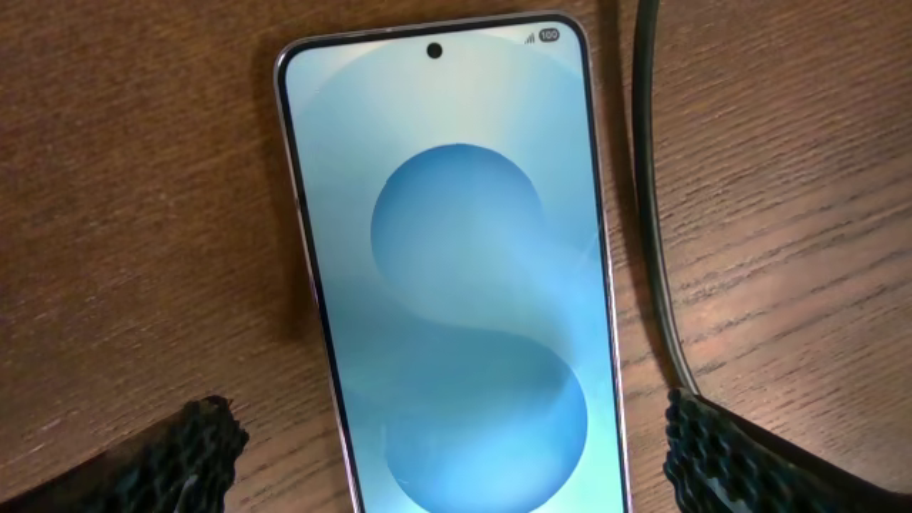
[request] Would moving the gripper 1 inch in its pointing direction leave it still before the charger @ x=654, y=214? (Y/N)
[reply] Y
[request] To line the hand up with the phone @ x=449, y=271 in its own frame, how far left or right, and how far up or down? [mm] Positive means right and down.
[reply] [-1, -21]
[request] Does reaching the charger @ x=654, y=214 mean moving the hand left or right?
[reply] right
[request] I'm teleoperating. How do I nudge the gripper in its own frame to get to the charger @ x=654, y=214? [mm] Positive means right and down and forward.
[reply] [52, -29, 42]
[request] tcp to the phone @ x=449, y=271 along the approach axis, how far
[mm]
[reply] 26
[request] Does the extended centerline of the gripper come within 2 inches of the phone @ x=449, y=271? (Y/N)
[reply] Y
